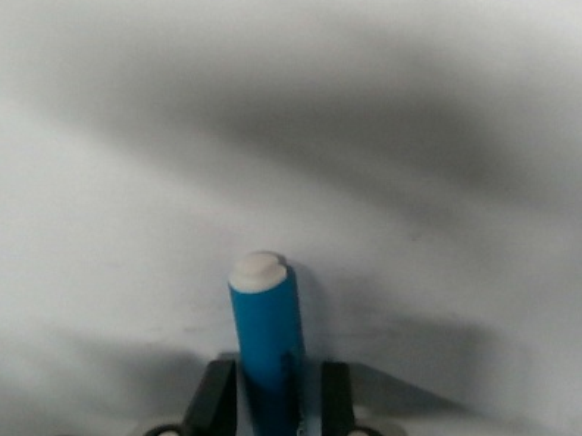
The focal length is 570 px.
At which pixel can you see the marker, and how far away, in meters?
(265, 329), 0.148 meters

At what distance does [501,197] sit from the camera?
0.466ft

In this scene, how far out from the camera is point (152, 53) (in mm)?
143

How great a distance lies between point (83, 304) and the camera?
169mm

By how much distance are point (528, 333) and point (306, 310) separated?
61 millimetres

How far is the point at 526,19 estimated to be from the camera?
128 millimetres

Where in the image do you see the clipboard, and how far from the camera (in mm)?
(434,13), 131 mm

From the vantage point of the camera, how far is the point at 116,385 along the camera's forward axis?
17.6cm

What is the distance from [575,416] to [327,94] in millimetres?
114

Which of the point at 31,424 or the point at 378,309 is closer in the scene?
the point at 378,309

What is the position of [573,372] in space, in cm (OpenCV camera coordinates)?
(7.8, 4.2, 15.4)

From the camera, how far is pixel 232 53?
0.461ft

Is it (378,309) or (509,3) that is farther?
(378,309)

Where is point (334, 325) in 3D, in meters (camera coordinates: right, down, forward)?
(0.012, 0.030, 0.159)

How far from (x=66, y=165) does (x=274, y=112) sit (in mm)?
59

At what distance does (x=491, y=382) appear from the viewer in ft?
0.519

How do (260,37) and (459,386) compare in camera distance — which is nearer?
(260,37)

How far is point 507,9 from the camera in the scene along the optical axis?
128 mm

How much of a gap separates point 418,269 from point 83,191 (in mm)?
93
